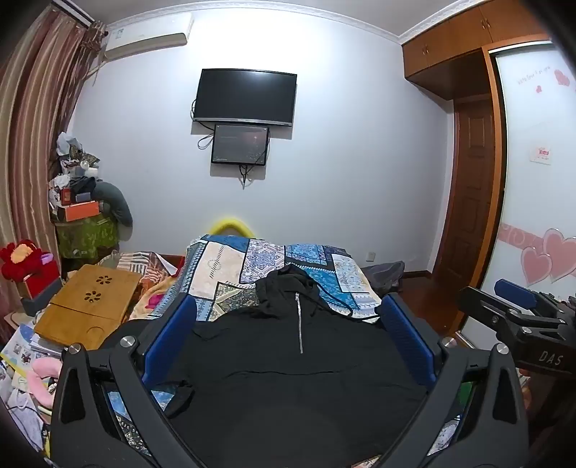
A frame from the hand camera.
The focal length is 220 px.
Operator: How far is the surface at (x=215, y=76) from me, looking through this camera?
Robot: 124.7 cm.
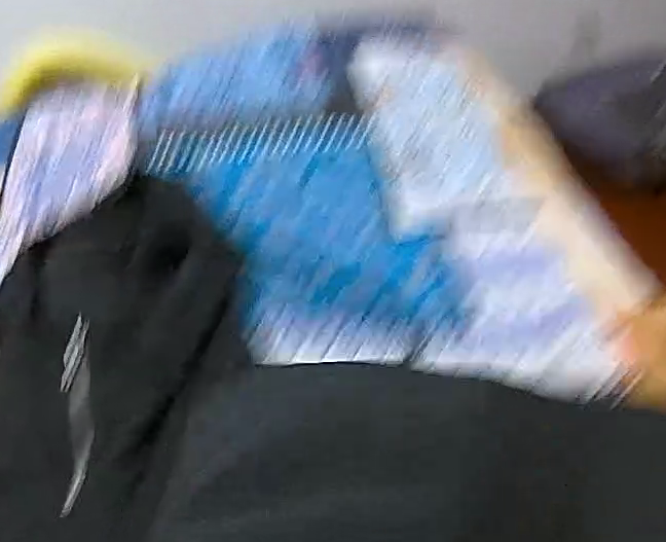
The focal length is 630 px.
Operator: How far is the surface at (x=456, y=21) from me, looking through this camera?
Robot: 141.8 cm.
